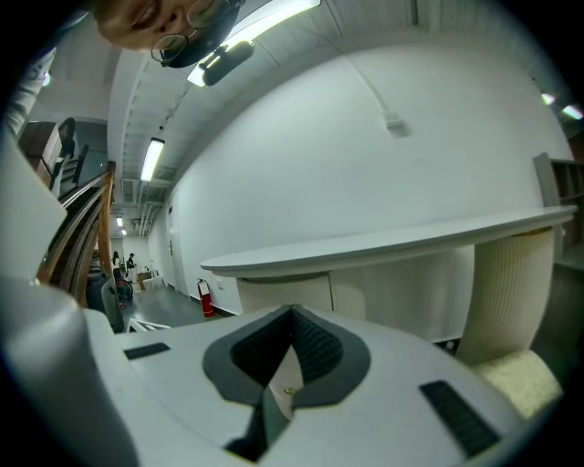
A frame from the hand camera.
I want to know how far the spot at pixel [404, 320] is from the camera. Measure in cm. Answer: 53.3 cm or so.
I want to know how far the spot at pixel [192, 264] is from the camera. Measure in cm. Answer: 168.8 cm or so.
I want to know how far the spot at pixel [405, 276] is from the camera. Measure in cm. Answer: 53.9 cm or so.
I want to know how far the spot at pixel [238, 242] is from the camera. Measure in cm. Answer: 111.7 cm or so.
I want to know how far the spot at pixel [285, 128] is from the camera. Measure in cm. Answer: 85.9 cm or so.
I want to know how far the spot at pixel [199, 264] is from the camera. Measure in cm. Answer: 156.4 cm or so.
